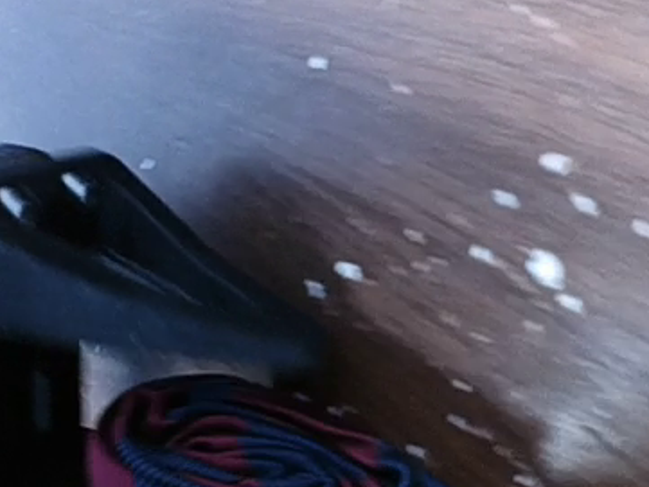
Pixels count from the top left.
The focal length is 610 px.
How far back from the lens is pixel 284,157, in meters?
0.126
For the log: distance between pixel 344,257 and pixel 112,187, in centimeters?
5.5
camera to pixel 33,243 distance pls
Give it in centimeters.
9.6
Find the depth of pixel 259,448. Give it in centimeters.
10.4
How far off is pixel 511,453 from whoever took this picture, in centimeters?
9.0
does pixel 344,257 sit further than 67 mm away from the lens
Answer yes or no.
Yes
